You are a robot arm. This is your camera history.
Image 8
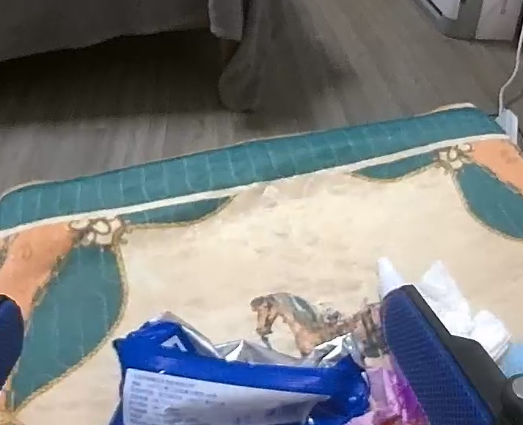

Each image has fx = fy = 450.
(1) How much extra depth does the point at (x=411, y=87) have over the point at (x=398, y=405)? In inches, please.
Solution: 25.7 inches
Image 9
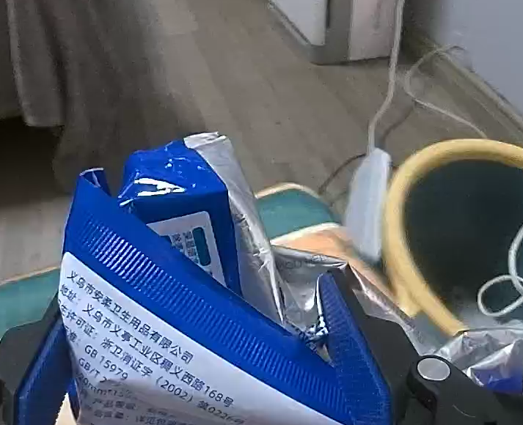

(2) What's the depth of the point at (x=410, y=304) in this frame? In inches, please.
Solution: 11.8 inches
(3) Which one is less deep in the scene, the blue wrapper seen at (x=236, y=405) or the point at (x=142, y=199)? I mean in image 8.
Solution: the blue wrapper seen at (x=236, y=405)
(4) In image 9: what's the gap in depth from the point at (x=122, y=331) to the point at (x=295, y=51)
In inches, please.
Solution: 39.3 inches
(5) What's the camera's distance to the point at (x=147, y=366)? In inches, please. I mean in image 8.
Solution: 9.2 inches
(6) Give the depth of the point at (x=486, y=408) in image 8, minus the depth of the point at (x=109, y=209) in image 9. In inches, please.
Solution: -1.2 inches
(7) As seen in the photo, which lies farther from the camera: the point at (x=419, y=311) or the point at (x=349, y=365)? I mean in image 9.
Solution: the point at (x=419, y=311)
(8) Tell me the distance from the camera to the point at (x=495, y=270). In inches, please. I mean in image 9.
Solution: 19.7 inches
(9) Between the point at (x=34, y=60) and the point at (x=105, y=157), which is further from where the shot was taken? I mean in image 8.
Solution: the point at (x=34, y=60)
